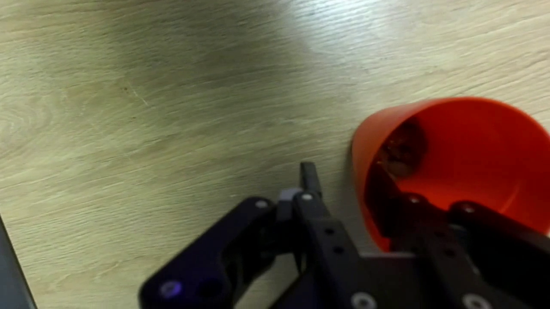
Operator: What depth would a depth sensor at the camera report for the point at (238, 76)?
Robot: 26.3cm.
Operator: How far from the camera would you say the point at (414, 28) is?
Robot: 24.5cm.
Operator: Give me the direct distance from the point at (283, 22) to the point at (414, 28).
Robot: 10.2cm.
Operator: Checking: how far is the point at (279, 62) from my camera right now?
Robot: 25.8cm.
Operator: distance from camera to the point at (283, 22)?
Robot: 25.2cm.
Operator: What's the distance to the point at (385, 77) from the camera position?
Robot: 25.3cm.
